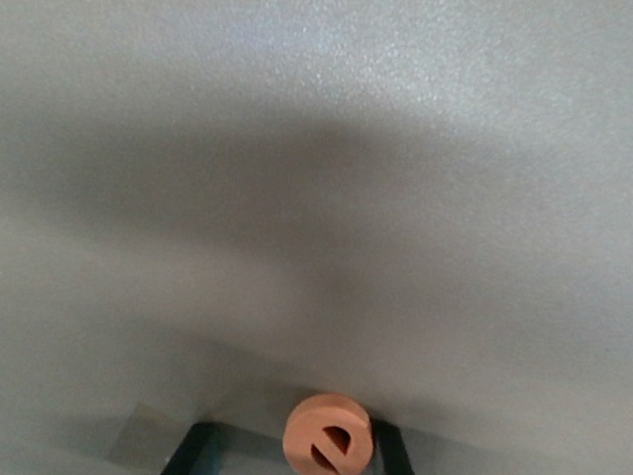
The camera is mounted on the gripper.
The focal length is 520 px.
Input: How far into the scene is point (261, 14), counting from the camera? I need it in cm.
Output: 12.9 cm
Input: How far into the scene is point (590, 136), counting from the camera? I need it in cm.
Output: 13.2 cm
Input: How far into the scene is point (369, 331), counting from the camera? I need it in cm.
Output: 14.5 cm
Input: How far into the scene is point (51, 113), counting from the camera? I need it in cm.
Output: 13.5 cm
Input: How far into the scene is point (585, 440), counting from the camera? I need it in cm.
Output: 15.0 cm
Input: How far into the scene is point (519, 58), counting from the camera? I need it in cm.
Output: 12.9 cm
